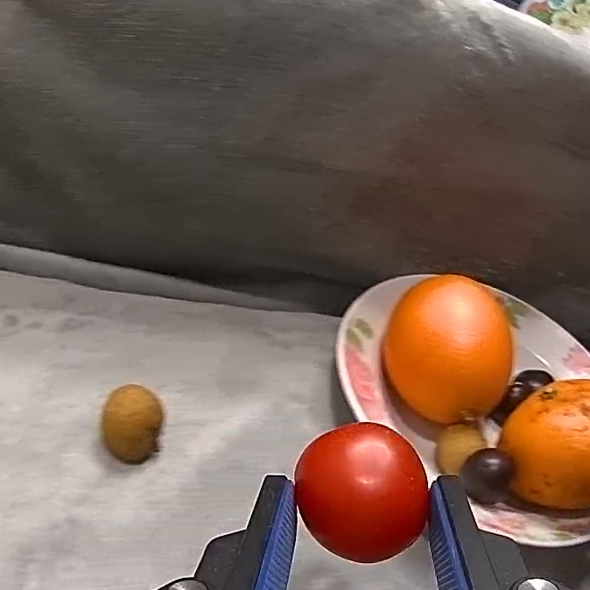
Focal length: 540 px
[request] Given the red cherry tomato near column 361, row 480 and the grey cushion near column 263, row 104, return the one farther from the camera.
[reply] the grey cushion
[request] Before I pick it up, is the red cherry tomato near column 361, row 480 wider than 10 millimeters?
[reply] yep
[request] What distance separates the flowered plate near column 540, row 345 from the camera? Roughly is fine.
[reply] around 0.33 meters
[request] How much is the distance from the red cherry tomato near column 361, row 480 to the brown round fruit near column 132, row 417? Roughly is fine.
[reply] around 0.12 meters
